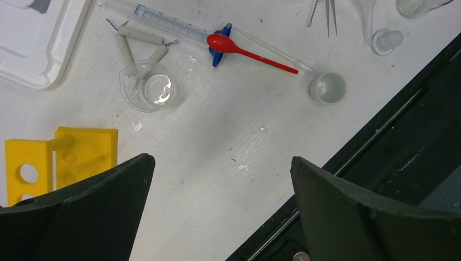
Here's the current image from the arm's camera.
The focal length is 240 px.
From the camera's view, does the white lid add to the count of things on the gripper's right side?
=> no
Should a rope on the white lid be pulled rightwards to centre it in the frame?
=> yes
